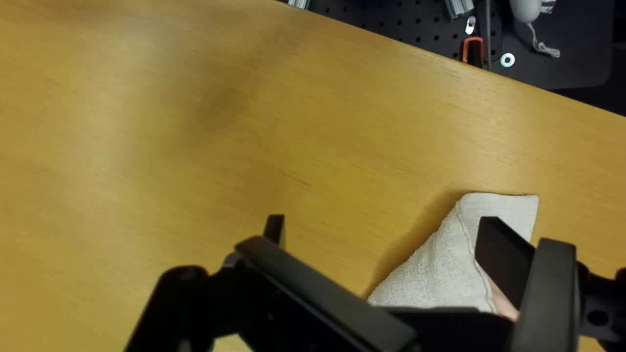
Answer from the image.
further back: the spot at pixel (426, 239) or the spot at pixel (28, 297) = spot at pixel (28, 297)
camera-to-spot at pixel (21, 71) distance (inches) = 19.1
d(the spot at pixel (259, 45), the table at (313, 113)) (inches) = 4.2
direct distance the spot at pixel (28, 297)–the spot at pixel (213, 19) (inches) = 19.3
